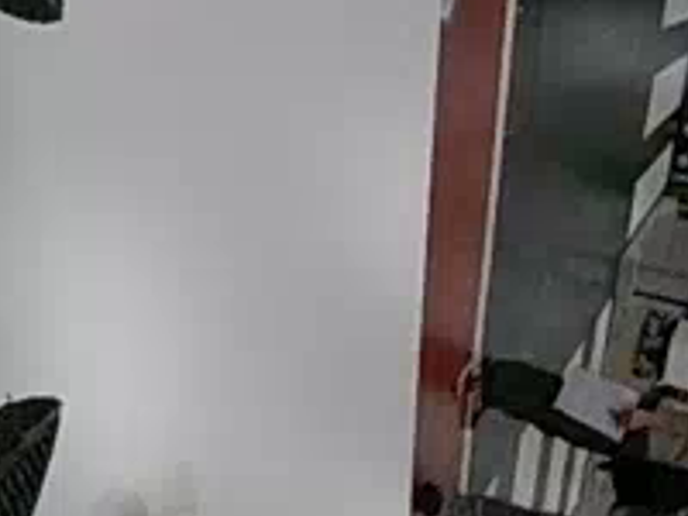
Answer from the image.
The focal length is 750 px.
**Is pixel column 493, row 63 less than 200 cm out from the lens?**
no

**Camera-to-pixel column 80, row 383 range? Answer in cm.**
~33.4 cm

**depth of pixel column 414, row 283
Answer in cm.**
~61.2 cm

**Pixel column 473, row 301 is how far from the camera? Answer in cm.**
~337.6 cm

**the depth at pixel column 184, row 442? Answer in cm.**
~40.9 cm

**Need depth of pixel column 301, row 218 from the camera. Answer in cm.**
~45.3 cm

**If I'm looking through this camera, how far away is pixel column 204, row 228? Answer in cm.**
~38.0 cm

